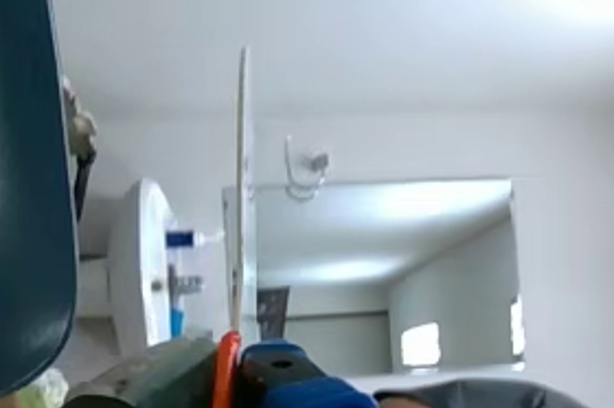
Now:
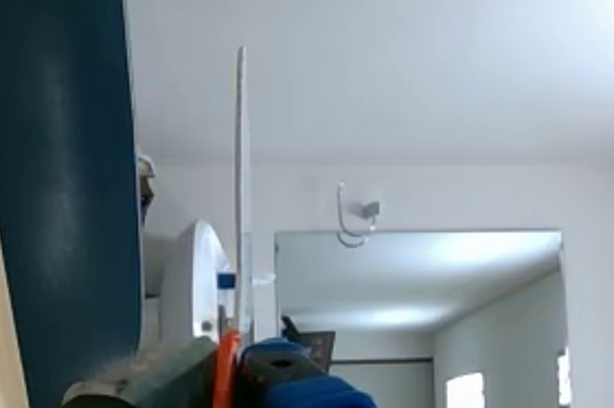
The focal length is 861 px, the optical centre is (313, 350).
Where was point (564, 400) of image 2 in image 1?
[518, 348]
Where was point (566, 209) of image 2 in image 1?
[518, 156]
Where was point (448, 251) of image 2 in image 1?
[399, 202]
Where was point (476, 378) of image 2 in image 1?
[432, 328]
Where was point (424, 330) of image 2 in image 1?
[378, 282]
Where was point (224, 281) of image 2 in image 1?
[173, 239]
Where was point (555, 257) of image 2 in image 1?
[506, 206]
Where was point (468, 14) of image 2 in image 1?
out of view
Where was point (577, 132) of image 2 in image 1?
[525, 78]
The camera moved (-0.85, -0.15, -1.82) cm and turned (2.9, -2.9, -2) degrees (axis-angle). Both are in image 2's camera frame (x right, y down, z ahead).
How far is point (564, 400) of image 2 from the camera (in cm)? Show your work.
Match in image 1: (518, 348)
Lens distortion: small
Without the rotation = (518, 348) rotated by (-2.9, 2.9, 2) degrees = (564, 400)
Shift in x = 564 - 564 = 0 px, too small to triangulate
Estimated depth ≈ 269.5 cm
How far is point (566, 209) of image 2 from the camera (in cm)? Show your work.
Match in image 1: (518, 156)
Lens distortion: small
Without the rotation = (518, 156) rotated by (-2.9, 2.9, 2) degrees = (568, 207)
Shift in x = 568 - 566 = 2 px, too small to triangulate
Estimated depth ≈ 275.3 cm
